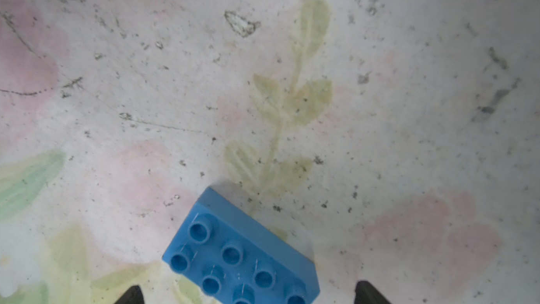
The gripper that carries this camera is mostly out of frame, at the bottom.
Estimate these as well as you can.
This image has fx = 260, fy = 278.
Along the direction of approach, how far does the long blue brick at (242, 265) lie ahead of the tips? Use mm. 17 millimetres.
